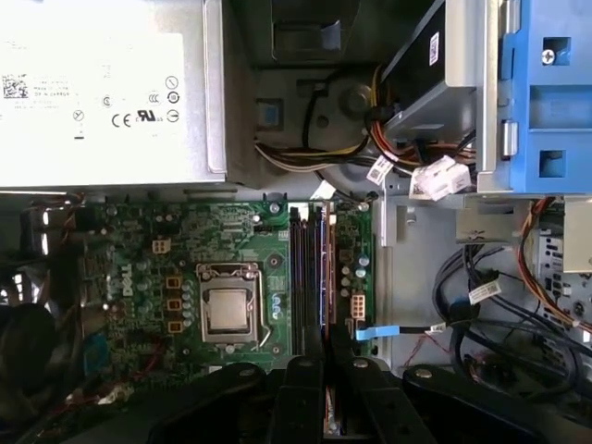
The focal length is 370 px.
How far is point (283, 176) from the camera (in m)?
0.305
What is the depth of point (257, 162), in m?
0.286
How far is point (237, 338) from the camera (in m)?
0.301
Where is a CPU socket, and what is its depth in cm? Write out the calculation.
Position in the image: (231, 287)
Edge pixels: (229, 263), (236, 342)
Size in pixels = √((236 - 229)² + (342 - 263)²) = 79 px
Actual size ≈ 6.6 cm
Depth = focal length × actual size / size in pixels = 370 × 6.6 / 79 = 30.9 cm
